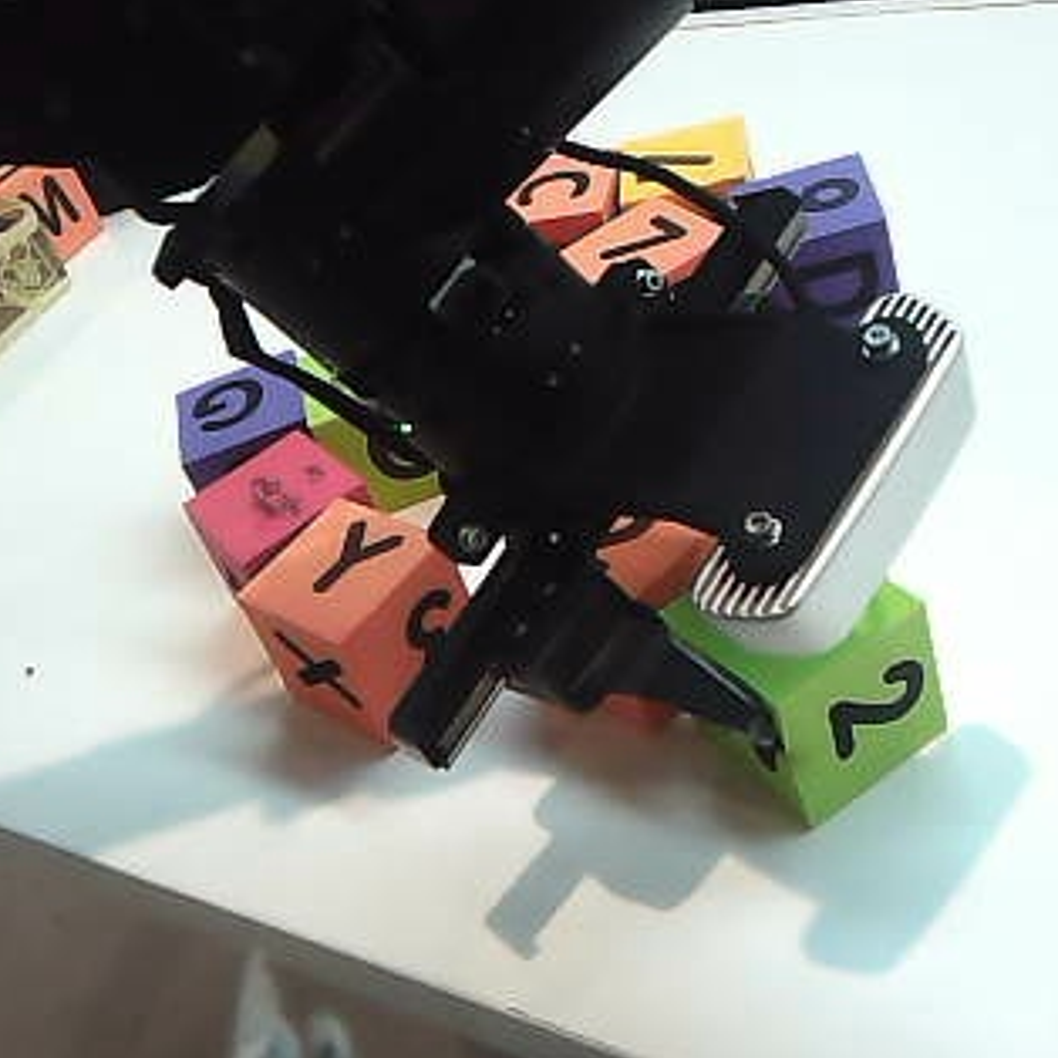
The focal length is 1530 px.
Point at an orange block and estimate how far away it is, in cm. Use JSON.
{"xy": [348, 608], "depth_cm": 46.4}
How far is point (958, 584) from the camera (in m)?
0.460
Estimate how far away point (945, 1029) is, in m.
0.359
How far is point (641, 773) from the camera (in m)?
0.444
